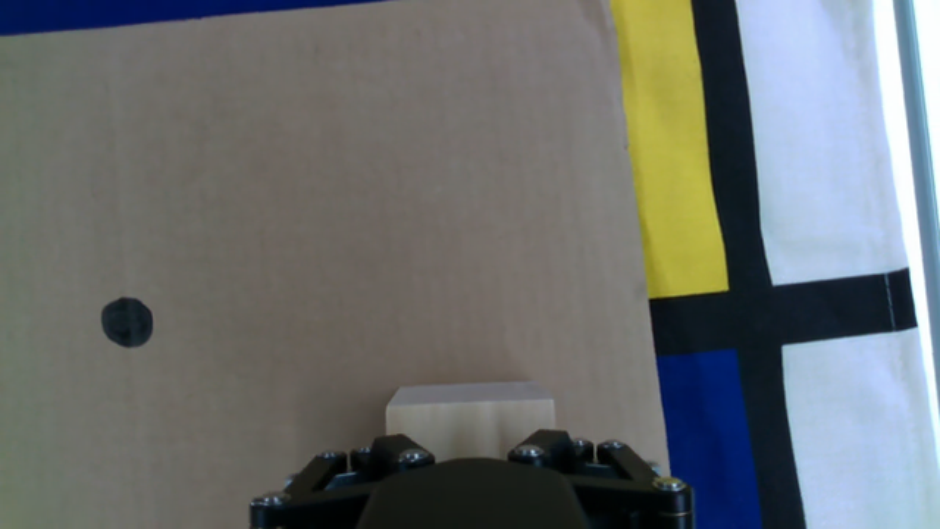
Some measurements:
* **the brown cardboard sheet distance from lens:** 29.4 cm.
